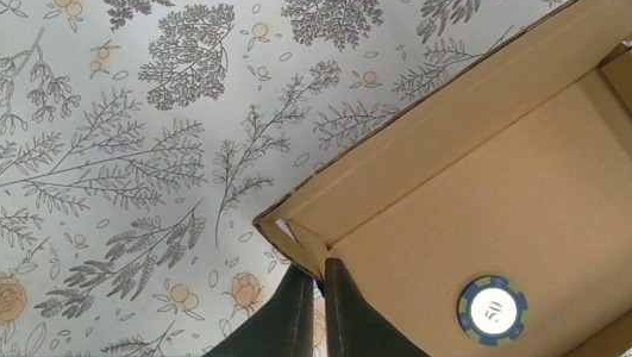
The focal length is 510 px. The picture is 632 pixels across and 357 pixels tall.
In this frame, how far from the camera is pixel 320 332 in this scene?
8.9 centimetres

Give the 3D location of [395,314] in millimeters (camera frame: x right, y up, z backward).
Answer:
(46, -78, -289)

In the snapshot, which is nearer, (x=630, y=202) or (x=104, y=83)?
(x=630, y=202)

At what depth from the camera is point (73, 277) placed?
11.86 inches

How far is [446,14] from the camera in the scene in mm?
314

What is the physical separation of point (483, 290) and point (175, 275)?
0.584 ft

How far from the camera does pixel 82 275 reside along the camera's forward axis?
0.301 m

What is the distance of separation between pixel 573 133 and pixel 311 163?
153mm

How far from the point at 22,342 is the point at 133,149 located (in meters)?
0.130

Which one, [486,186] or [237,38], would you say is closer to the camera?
[486,186]

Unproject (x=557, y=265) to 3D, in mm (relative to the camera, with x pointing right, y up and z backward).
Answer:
(138, -50, -285)

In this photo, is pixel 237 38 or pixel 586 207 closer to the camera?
pixel 586 207

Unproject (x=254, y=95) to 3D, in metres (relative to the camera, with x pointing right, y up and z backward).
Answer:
(-0.037, 0.049, -0.311)

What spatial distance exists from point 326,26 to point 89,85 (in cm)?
14.7

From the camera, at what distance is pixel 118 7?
0.319m

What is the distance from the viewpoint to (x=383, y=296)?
0.951 ft

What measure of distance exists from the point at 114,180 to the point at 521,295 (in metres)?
0.246

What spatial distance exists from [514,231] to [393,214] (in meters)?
0.070

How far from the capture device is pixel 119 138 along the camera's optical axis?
0.310 meters

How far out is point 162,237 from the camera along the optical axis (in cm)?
30.3

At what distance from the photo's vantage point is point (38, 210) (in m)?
0.306
